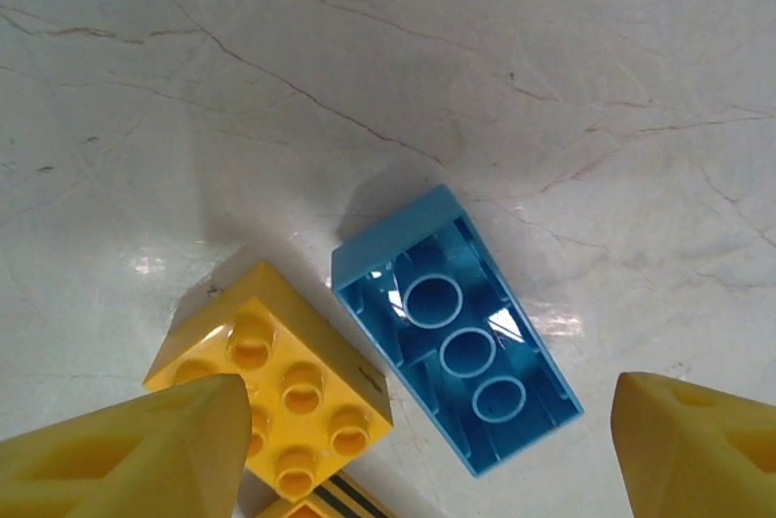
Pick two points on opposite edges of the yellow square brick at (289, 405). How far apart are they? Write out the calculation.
Actual size ≈ 5.1 cm
Opposite edges: (195, 314), (348, 463)
Size in the image = √((348 - 195)² + (463 - 314)²) = 214 px
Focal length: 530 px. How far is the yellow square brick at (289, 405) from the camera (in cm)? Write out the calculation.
Distance = focal length · actual size / size in the image = 530 · 5.1 / 214 = 12.6 cm
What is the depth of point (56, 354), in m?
0.126
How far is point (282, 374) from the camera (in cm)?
11.5
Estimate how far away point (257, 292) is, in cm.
11.3
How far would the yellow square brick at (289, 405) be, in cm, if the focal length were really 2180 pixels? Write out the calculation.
Distance = focal length · actual size / size in the image = 2180 · 5.1 / 214 = 52.0 cm
